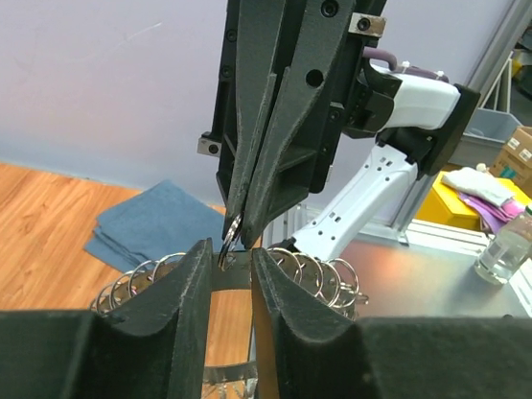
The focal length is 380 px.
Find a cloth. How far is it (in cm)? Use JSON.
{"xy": [160, 222], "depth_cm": 70.7}
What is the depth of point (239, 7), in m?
0.182
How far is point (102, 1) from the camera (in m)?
0.644
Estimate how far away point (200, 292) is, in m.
0.100
